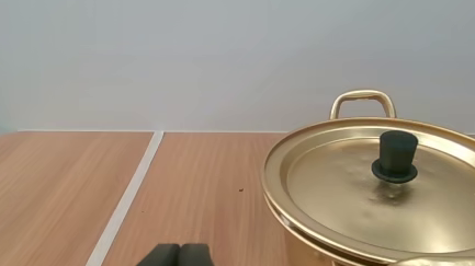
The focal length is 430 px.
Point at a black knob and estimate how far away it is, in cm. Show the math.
Location: (393, 168)
Edges: (394, 130), (394, 183)
Apparent span = 183 - 130 = 53 px
Physical span ~ 3.3 cm
Depth = focal length * physical span / apparent span = 430 * 3.3 / 53 = 26.8 cm
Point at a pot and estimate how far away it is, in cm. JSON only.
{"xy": [408, 219], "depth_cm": 24.0}
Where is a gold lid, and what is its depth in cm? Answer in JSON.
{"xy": [472, 205], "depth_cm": 25.1}
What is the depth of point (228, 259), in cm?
32.1
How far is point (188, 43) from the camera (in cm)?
45.3
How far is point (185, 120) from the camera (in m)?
0.504
